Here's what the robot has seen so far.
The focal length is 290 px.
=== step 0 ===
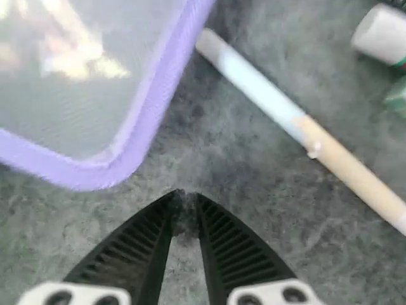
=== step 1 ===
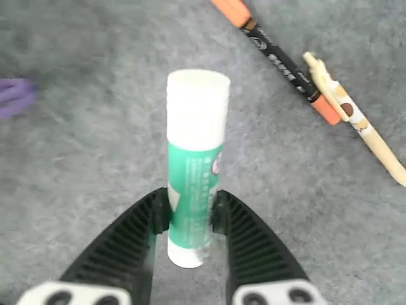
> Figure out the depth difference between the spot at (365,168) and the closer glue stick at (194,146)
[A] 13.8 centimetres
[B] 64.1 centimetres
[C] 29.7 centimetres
A
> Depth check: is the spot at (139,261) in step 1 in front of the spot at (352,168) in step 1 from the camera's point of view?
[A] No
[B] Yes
B
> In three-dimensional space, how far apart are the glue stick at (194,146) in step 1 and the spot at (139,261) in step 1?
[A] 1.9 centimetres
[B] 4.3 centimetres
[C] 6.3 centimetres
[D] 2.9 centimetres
B
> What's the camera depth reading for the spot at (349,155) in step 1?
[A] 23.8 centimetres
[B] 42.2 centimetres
A
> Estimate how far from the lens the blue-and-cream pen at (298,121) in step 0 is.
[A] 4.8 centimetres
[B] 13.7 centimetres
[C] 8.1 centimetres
B
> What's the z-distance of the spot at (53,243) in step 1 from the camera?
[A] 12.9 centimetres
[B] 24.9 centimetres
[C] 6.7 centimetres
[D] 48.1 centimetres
B
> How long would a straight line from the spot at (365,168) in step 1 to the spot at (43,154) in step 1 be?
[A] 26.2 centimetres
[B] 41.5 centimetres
A
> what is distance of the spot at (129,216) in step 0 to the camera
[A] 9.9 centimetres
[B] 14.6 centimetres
B
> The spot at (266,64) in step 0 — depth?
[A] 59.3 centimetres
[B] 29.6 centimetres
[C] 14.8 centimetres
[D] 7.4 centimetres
C
